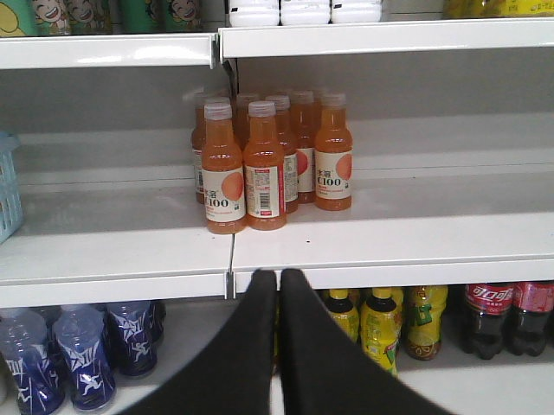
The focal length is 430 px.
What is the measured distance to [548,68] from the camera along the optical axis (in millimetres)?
834

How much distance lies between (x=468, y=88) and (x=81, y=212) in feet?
2.499

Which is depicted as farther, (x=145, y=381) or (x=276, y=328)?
(x=145, y=381)

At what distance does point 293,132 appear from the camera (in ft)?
2.391

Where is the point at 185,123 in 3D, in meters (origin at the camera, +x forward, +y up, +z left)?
(0.842, 0.140, 0.176)

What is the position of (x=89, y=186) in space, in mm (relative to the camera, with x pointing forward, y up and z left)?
(864, 16, 372)

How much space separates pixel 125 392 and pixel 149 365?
0.195ft

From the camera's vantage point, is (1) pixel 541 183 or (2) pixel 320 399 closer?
(2) pixel 320 399

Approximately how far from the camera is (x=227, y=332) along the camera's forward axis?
0.084m

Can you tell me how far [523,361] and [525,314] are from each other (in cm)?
9.8

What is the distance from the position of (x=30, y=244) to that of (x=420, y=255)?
0.572 m

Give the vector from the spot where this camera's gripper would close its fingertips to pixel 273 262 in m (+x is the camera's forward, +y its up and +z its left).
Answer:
(0.465, -0.063, 0.003)

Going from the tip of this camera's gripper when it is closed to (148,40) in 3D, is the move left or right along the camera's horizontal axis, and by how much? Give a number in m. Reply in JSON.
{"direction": "left", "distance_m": 0.134}

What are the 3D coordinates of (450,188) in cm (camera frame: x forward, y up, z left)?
(82.8, 1.2, -33.6)

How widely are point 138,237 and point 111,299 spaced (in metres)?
0.127

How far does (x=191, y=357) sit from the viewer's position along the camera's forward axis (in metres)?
0.835

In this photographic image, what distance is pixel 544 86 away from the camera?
846 mm

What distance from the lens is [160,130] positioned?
843 mm

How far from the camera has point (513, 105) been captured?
0.857 meters

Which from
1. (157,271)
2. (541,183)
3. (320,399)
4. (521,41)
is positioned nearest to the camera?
(320,399)

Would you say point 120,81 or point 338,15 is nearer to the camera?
point 338,15

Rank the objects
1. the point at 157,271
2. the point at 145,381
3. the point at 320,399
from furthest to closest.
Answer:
the point at 145,381 > the point at 157,271 > the point at 320,399

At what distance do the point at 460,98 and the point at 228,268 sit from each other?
1.916 ft

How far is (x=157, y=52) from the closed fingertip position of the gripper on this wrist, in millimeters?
404

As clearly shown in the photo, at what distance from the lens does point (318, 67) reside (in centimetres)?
82.1

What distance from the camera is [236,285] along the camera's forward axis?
1.867 feet

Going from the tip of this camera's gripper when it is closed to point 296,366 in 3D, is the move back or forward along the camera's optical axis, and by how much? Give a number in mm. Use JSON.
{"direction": "back", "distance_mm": 47}
